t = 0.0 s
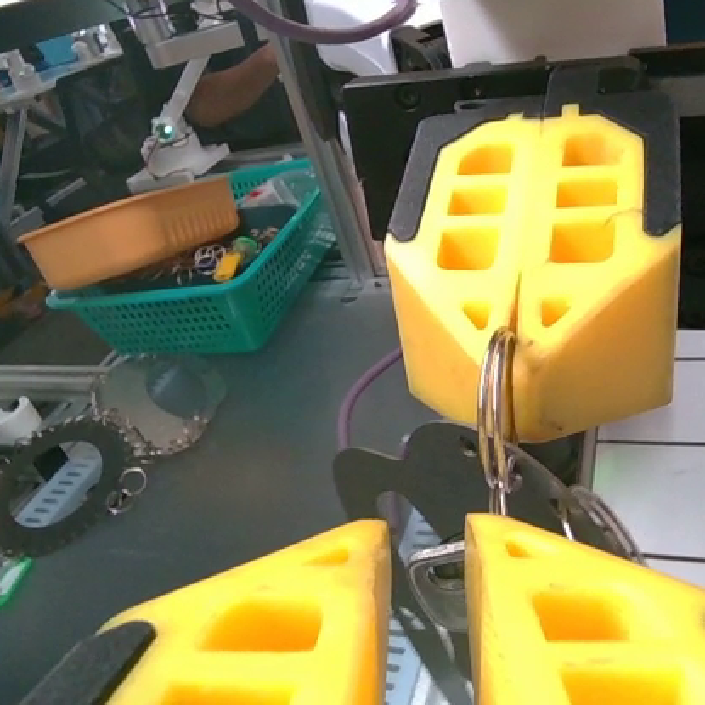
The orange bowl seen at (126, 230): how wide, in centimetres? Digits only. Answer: 7.3
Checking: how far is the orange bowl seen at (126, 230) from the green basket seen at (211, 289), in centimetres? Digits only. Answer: 10.7
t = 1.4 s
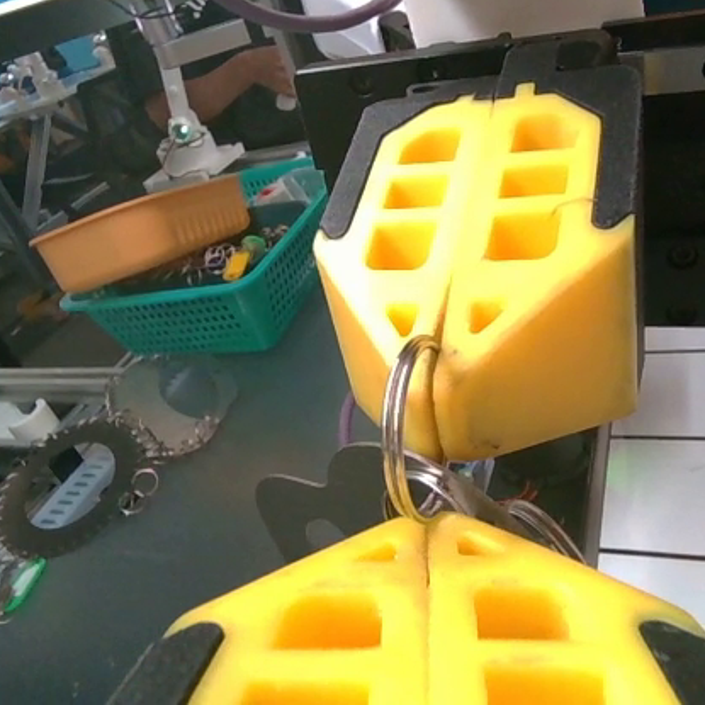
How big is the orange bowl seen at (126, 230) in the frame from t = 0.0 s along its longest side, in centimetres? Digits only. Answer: 22.8
